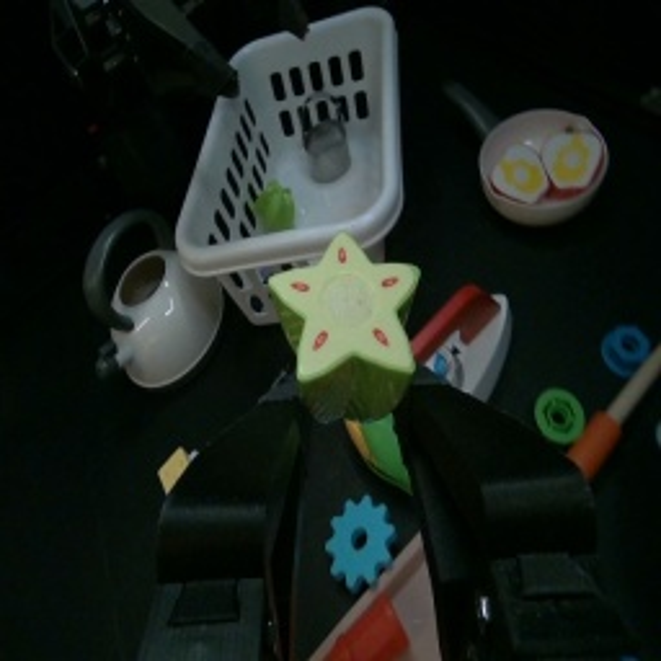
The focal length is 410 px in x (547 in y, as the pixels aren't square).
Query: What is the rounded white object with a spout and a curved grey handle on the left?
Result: a toy kettle
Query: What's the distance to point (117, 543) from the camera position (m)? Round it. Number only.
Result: 0.35
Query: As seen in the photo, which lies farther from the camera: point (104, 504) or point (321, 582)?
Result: point (104, 504)
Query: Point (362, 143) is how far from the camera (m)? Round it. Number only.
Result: 0.53
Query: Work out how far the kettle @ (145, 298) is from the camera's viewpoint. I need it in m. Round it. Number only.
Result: 0.42
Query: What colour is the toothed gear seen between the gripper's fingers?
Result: bright blue
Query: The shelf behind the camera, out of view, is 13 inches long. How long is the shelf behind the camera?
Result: 13 inches
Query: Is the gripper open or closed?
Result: The gripper is closed around a star-shaped toy piece.
